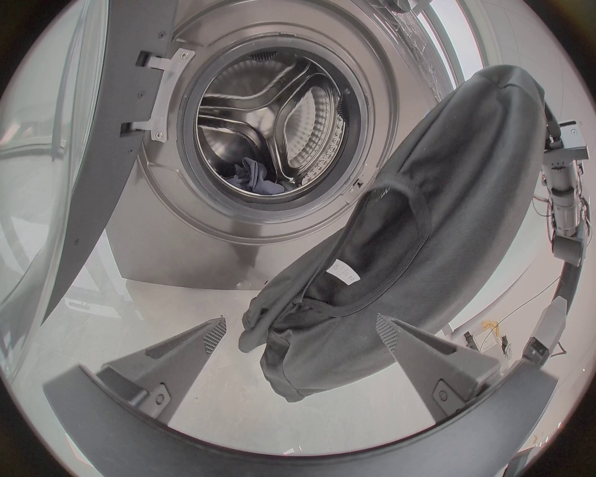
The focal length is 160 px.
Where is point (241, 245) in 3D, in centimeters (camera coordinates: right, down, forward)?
(-12.9, 1.7, 36.1)

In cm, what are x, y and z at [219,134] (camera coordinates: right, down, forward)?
(-23.8, -31.4, 40.7)

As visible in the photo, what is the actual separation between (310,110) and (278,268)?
0.519 m

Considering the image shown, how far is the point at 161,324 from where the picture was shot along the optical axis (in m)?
0.302

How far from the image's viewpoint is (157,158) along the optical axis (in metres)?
0.181

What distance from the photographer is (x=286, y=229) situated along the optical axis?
381mm

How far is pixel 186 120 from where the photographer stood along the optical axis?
6.28 inches

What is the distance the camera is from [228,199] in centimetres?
27.5

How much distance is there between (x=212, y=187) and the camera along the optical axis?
0.247 meters

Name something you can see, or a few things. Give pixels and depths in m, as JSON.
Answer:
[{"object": "drum", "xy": [266, 134], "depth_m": 0.447}]

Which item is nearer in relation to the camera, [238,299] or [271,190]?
[271,190]

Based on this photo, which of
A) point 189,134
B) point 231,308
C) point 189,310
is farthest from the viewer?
point 231,308

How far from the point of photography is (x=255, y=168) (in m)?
0.358

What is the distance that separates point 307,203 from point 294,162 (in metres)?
0.305

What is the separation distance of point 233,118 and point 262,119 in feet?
0.280

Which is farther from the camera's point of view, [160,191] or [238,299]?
[238,299]

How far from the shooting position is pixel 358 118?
0.238 metres

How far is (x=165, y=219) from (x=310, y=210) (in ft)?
0.979
